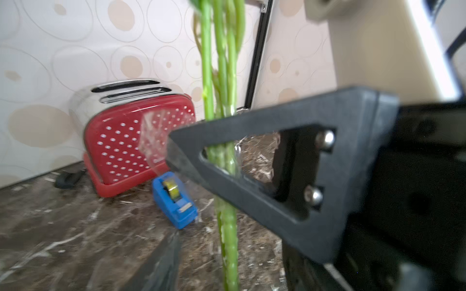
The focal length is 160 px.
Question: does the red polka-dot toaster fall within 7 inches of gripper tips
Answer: no

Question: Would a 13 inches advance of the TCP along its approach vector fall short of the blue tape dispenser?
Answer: no

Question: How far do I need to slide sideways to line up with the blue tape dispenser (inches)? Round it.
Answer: 5 to the left

